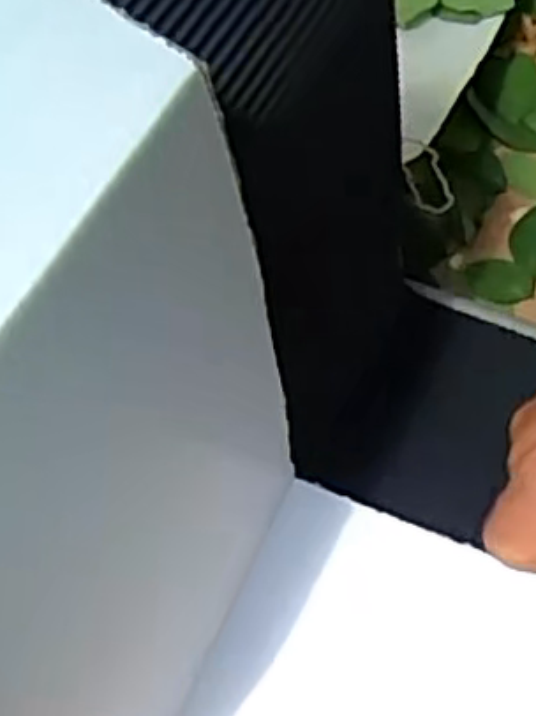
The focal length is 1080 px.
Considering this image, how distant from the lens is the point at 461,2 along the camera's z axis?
1.564 ft

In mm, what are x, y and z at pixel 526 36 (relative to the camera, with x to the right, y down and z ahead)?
(123, -153, 501)

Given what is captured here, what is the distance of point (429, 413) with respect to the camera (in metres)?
0.409

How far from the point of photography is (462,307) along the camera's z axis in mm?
412

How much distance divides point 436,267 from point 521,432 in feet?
0.435

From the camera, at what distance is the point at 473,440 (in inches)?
16.07

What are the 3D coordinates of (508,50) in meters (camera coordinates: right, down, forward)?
(0.112, -0.144, 0.493)

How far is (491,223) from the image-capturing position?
45.6 centimetres

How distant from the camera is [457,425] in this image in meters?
0.408

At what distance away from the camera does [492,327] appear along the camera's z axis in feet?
1.328

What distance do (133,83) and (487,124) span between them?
29.3 cm

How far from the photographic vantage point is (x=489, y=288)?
1.452 feet

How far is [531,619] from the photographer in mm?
344

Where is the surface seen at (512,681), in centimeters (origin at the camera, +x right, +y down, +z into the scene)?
(7.4, 9.6, 33.7)
